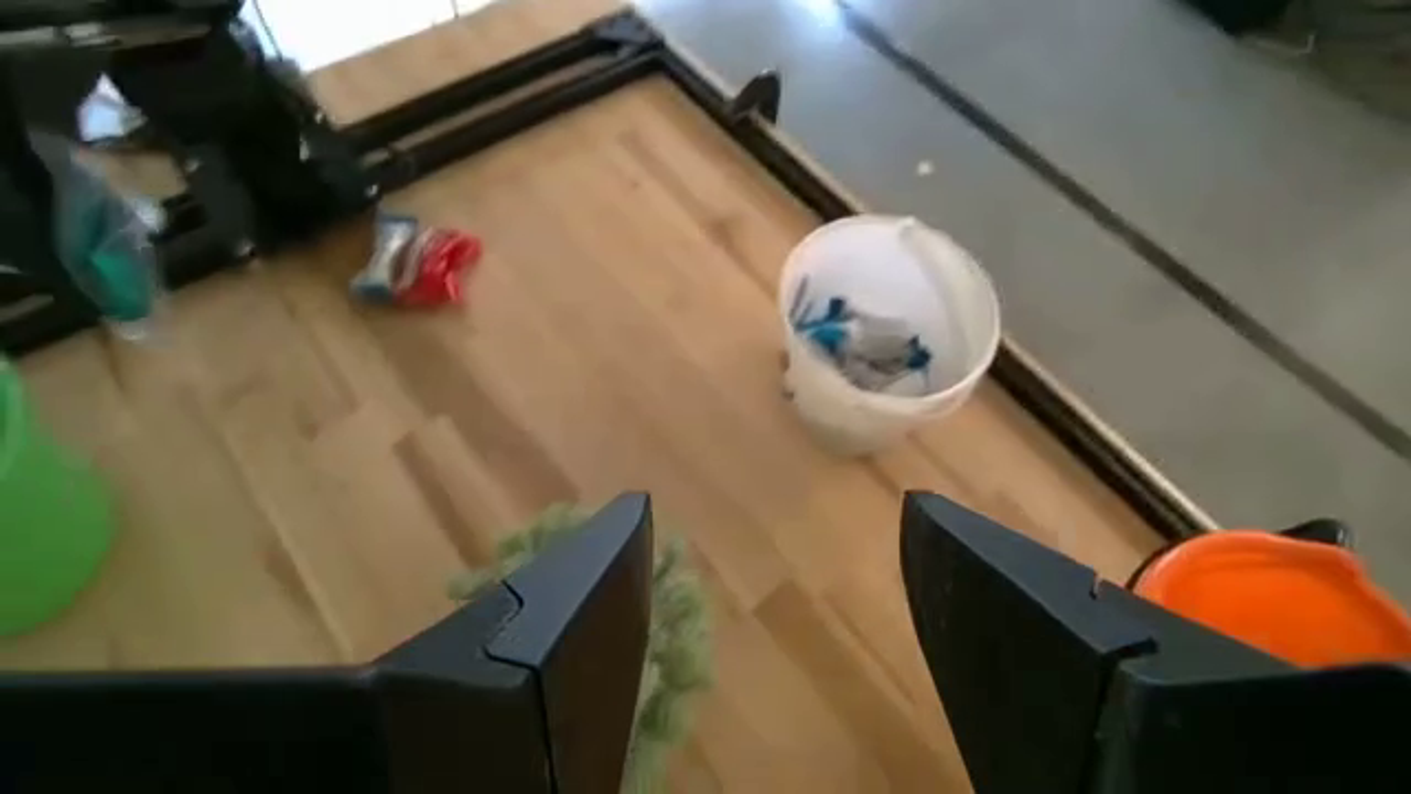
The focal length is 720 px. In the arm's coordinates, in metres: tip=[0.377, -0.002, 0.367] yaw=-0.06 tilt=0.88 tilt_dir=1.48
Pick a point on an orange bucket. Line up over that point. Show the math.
Orange bucket: pixel (1282, 592)
Going straight down, the gripper lands at: (715, 731)
Error right in the picture ~ 0.323 m
Error up in the picture ~ 0.067 m
Picture right, in the arm's axes = (cos(yaw), sin(yaw)) = (cos(-0.06), sin(-0.06)) = (0.998, -0.060)
Picture up, in the arm's axes = (-sin(yaw), cos(yaw)) = (0.060, 0.998)
Move = error right * picture right + error up * picture up = 0.323 * (0.998, -0.060) + 0.067 * (0.060, 0.998) = (0.326, 0.047) m
Target = tip + move = (0.377, -0.002) + (0.326, 0.047) = (0.703, 0.045) m
Length of the move = sqrt(0.326**2 + 0.047**2) = 0.329 m
Lined up before the move (within 0.02 m)? 0.329 >= 0.02, so no
